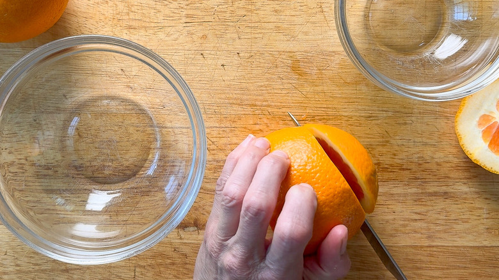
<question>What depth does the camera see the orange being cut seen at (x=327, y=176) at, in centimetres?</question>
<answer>37.9 centimetres</answer>
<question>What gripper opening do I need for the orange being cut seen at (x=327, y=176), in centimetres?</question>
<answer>7.8 centimetres</answer>
